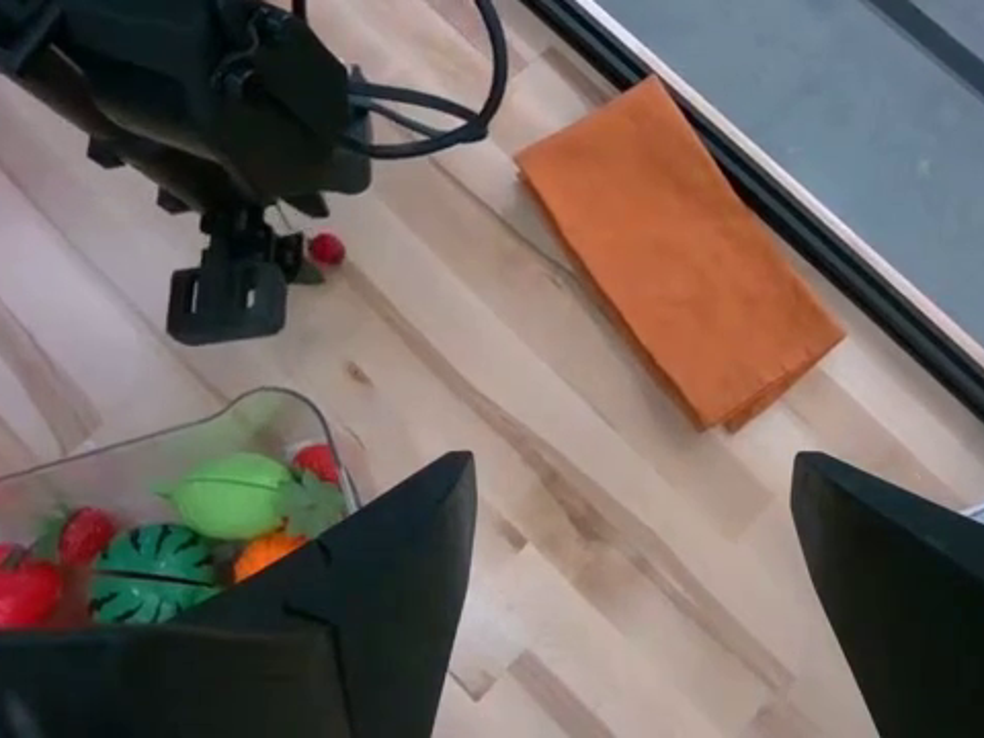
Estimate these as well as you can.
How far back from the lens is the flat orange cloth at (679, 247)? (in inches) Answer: That's 18.1 inches.
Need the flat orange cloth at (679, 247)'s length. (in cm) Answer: Roughly 23.1 centimeters.
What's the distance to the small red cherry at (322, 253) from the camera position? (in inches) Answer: Around 17.4 inches.
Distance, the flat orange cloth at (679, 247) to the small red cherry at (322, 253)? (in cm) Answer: About 24.0 centimeters.
